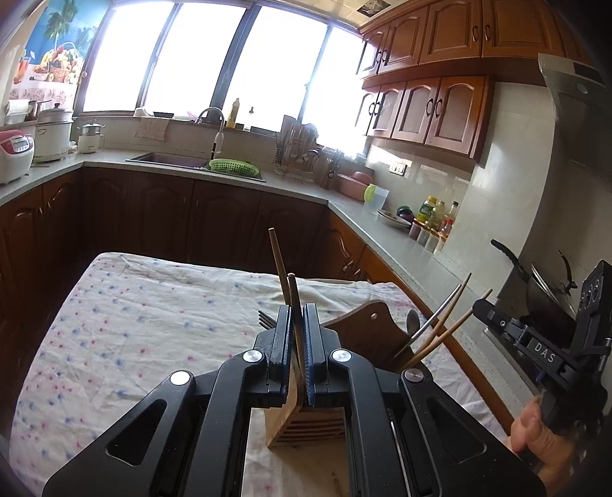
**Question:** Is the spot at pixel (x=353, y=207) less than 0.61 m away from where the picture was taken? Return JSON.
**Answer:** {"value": false}

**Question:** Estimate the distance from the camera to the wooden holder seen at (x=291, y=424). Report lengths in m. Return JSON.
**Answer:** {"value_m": 0.164}

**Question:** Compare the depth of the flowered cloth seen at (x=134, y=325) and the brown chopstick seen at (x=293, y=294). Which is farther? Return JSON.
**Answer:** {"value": "flowered cloth"}

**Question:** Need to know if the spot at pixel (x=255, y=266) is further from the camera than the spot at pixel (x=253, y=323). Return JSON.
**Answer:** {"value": true}

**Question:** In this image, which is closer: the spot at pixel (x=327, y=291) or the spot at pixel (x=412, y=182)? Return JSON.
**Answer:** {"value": "spot at pixel (x=327, y=291)"}

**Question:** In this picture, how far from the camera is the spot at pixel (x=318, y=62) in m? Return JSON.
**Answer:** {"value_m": 1.454}

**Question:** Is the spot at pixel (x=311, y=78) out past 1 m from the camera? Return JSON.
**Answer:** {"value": true}

